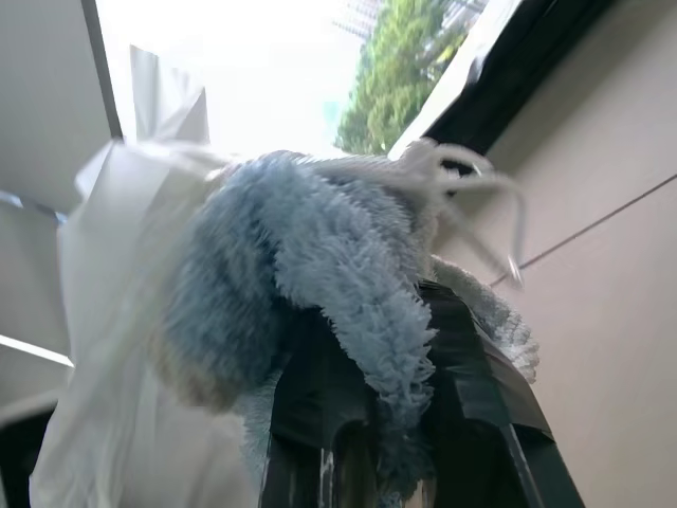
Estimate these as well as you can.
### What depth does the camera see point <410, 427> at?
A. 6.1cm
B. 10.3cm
A

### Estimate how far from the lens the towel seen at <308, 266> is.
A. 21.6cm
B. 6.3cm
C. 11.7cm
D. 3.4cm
B

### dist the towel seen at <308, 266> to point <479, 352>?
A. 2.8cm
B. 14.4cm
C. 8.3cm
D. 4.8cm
A

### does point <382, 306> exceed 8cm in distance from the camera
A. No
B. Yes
A

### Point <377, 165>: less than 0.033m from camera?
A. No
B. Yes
A

